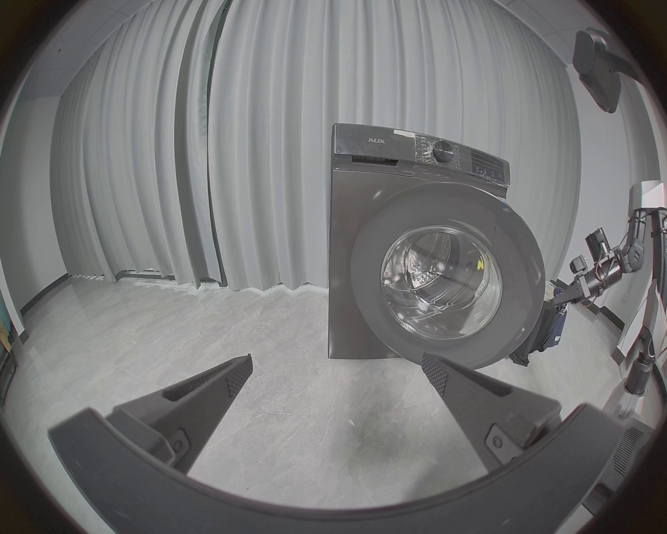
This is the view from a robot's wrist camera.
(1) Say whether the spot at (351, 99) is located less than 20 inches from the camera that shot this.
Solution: no
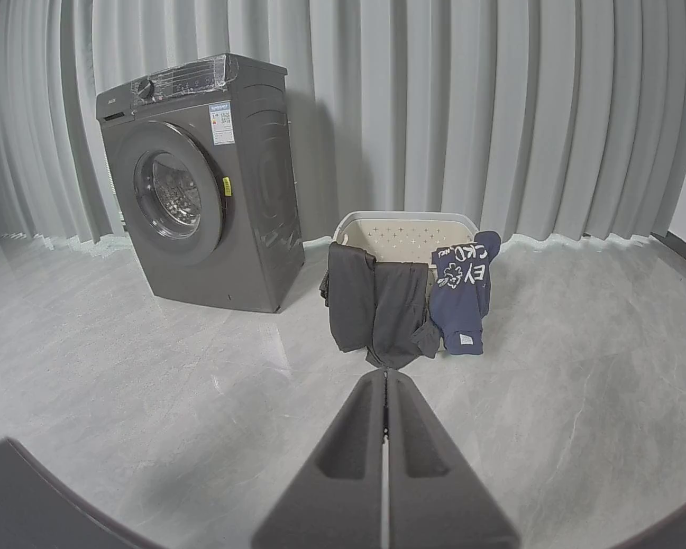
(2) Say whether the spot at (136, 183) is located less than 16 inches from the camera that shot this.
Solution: no
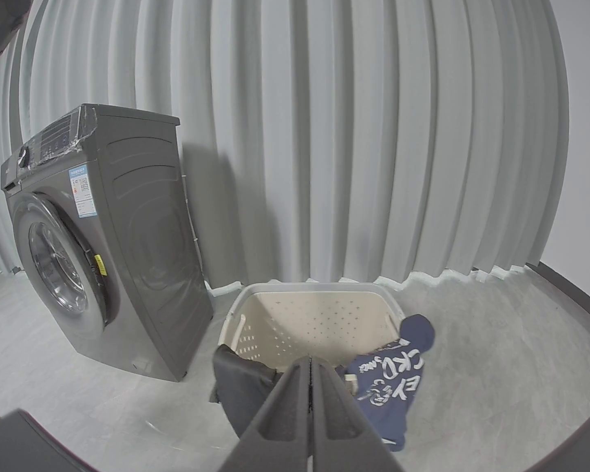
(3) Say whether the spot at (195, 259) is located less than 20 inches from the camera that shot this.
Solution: no
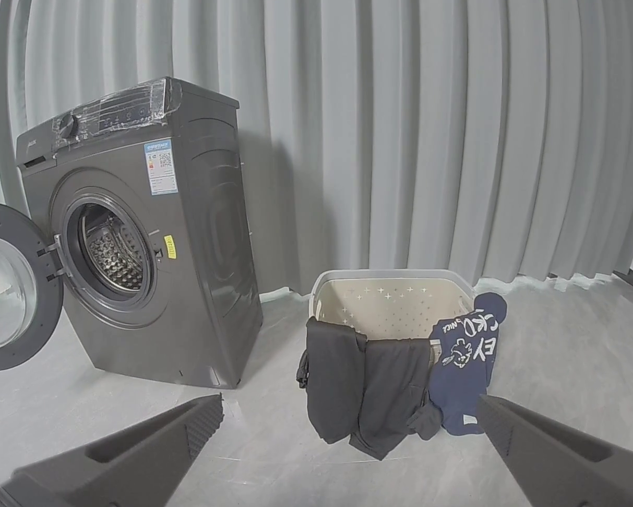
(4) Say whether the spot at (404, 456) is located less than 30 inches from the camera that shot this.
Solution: yes
